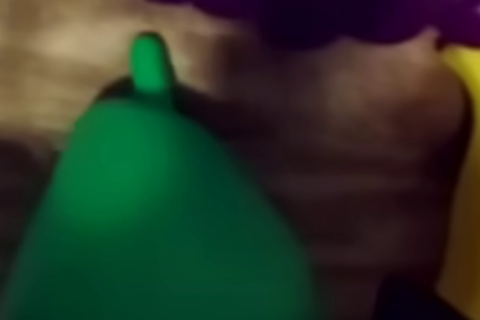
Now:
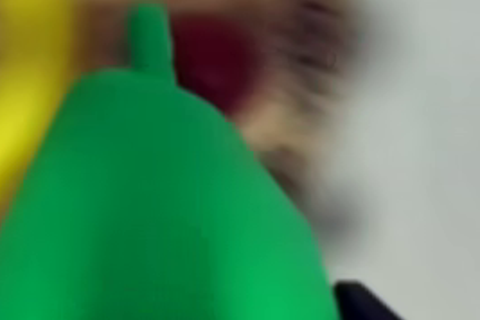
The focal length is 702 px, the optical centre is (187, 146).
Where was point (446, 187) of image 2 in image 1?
out of view
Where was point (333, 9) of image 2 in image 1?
out of view
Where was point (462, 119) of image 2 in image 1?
out of view
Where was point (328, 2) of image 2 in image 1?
out of view
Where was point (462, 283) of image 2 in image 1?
out of view
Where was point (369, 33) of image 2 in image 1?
out of view
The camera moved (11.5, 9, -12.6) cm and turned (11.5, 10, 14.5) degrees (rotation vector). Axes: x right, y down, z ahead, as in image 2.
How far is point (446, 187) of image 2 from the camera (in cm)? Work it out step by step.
In image 1: out of view, so can't triangulate
Estimated depth ≈ 31.7 cm
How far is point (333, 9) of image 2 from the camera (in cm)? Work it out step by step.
In image 1: out of view, so can't triangulate
Estimated depth ≈ 29.5 cm
